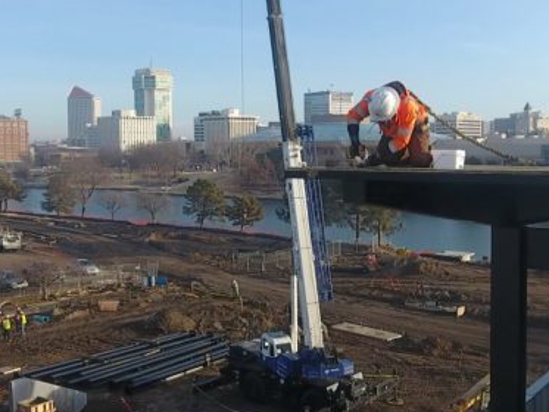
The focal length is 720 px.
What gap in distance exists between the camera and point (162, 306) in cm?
3149

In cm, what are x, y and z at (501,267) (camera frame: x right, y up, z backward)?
(189, -51, -600)

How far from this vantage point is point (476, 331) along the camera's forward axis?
26596mm

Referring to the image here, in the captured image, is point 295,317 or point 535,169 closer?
point 535,169

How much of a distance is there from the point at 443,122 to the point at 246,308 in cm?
2398

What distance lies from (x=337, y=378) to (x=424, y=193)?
504 inches

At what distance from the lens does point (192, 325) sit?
2823 centimetres

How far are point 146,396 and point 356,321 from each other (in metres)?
10.4

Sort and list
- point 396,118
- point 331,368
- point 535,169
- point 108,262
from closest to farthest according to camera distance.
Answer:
point 535,169 < point 396,118 < point 331,368 < point 108,262

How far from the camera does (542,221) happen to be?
20.3ft

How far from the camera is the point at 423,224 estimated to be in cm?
6464

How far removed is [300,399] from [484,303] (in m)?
14.6

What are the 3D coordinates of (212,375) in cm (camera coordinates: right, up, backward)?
(-190, -525, -2256)

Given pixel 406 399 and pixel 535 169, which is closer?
pixel 535 169

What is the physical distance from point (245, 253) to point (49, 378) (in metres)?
24.2

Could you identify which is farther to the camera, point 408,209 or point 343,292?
point 343,292

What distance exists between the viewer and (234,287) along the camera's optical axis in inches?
1346

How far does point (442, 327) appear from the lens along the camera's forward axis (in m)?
27.3

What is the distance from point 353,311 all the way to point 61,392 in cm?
1376

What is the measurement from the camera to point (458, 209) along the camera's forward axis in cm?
634

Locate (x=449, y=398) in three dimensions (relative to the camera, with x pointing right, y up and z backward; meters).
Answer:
(4.79, -5.24, -19.83)

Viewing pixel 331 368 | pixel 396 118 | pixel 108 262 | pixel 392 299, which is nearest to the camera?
pixel 396 118

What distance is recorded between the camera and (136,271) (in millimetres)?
40152
